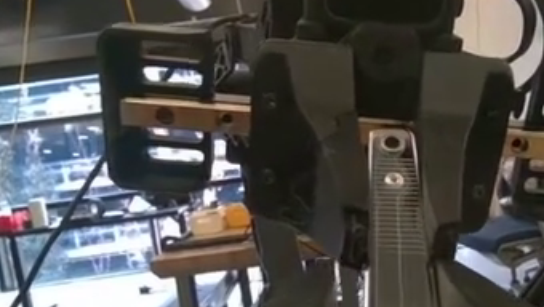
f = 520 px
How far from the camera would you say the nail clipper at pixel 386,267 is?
0.100 m
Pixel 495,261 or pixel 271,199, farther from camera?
pixel 495,261
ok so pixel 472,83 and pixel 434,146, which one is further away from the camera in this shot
pixel 472,83
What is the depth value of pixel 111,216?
4.066 m
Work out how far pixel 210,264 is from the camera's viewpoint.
1.790 m
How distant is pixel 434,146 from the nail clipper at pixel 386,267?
0.047 m
